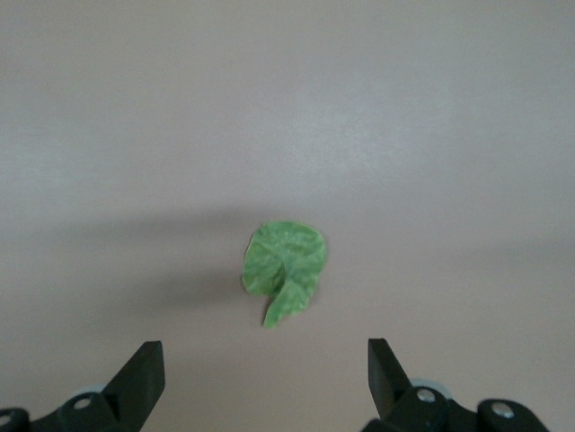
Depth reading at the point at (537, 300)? 456 mm
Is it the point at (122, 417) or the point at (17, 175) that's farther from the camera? the point at (17, 175)
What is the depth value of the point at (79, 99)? 419 mm
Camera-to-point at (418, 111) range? 425 mm
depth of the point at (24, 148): 425 mm
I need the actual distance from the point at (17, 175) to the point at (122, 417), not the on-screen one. 441 mm
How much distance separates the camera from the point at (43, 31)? 410 mm
